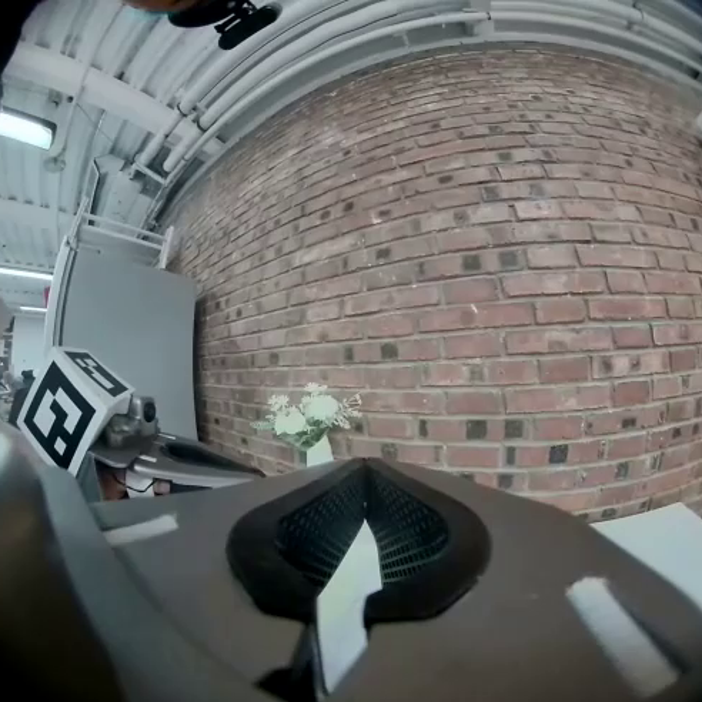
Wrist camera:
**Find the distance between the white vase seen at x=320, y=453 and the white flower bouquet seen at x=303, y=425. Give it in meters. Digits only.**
0.125

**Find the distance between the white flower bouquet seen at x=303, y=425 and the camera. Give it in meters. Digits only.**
0.410

